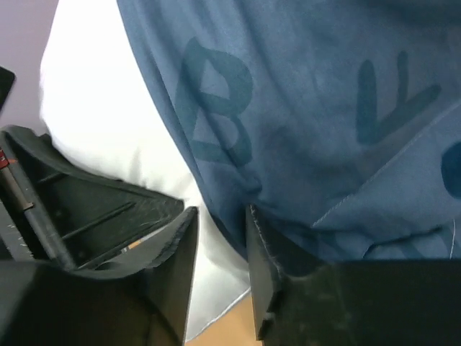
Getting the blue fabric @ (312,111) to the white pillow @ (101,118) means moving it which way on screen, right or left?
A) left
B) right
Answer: A) left
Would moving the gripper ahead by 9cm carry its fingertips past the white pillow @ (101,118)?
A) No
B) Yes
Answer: B) Yes
